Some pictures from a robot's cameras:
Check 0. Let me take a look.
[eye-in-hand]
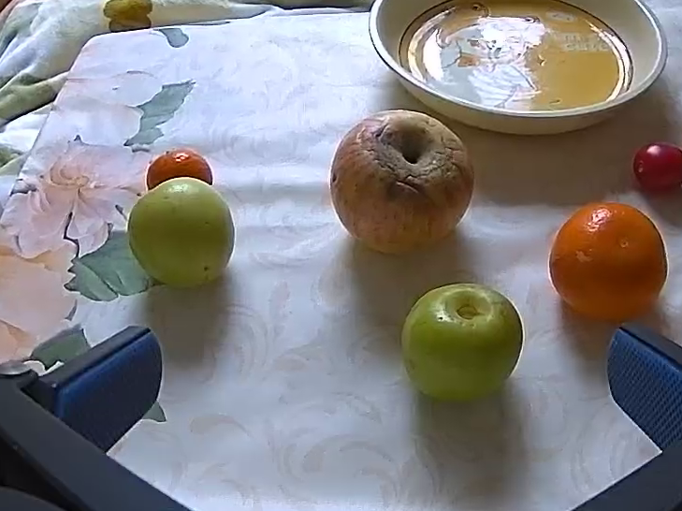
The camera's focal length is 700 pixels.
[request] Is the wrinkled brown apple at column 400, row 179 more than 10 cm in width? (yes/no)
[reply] No
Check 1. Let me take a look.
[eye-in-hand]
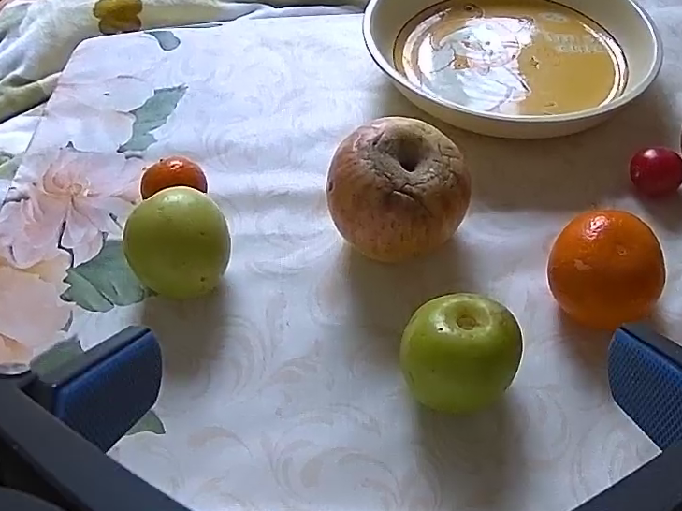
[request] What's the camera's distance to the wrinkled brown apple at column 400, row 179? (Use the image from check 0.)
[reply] It's roughly 31.6 cm from the lens.
